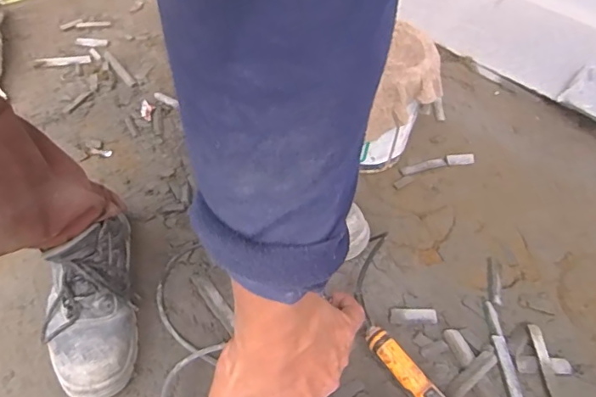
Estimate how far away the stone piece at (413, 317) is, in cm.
70.8
